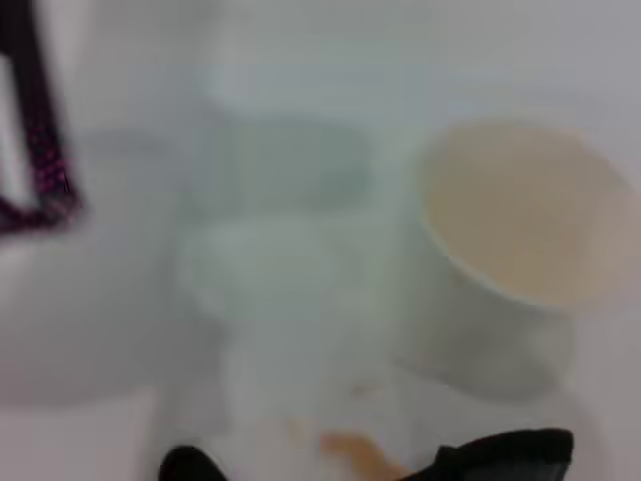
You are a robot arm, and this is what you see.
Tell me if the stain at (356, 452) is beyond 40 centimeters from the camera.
Nope
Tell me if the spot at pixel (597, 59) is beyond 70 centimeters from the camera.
Nope
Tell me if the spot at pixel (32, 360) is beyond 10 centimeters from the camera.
Yep
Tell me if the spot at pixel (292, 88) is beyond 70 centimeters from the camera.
Nope
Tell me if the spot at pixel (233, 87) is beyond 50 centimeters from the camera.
Nope
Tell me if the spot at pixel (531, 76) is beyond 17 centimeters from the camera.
Yep
